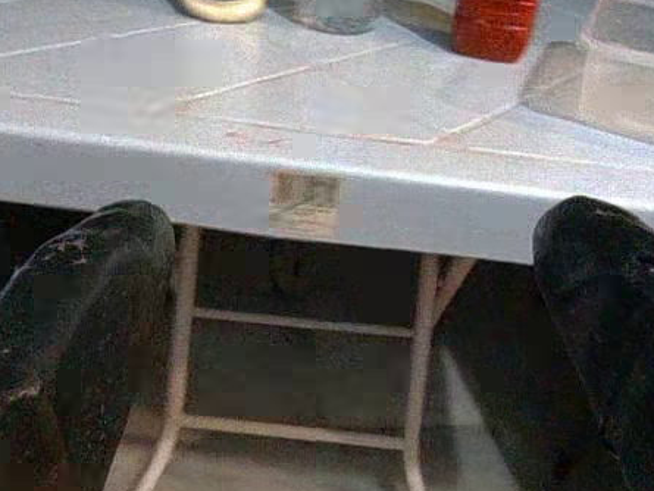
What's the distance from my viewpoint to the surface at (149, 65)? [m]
Approx. 0.337 meters.
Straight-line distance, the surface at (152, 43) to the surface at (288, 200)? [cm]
Approx. 17.1 centimeters.
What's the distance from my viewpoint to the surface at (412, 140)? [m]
Approx. 0.293 meters.
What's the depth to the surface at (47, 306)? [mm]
Approx. 66 millimeters.
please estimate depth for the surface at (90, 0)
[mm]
Approx. 430 millimeters.
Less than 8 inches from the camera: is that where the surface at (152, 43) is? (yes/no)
No.
